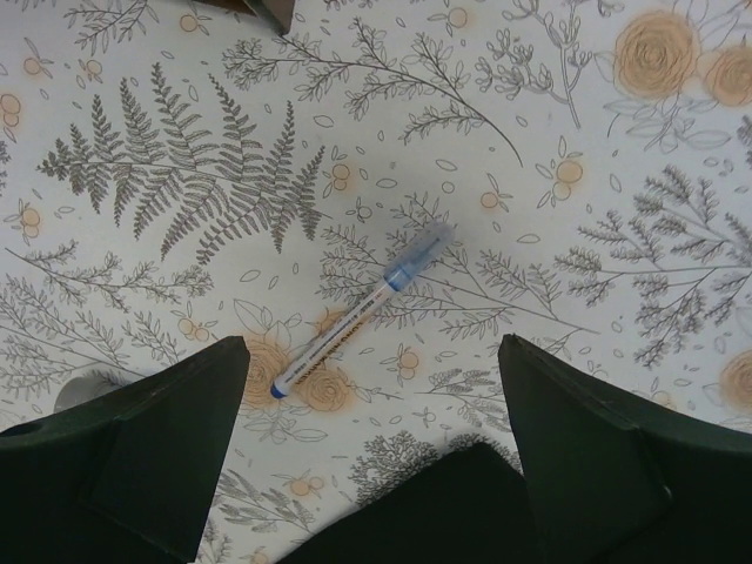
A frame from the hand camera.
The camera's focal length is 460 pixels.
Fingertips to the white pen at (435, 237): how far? ~106 millimeters
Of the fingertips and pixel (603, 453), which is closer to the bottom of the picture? pixel (603, 453)
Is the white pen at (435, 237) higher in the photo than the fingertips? yes
